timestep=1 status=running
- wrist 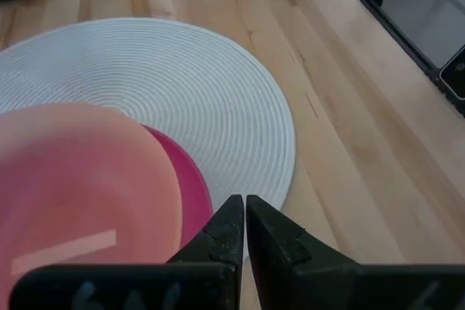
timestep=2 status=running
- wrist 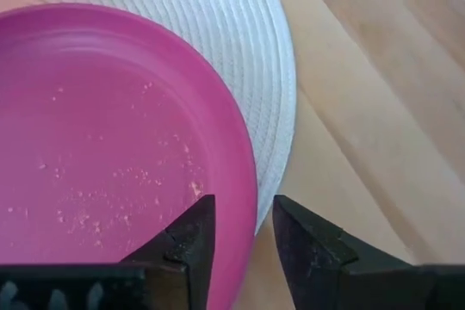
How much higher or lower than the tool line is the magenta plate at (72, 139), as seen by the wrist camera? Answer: Up by 15 millimetres
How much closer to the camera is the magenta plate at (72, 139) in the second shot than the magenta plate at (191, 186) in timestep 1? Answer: 82 millimetres
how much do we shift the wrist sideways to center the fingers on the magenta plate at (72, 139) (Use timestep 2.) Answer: Left by 88 millimetres
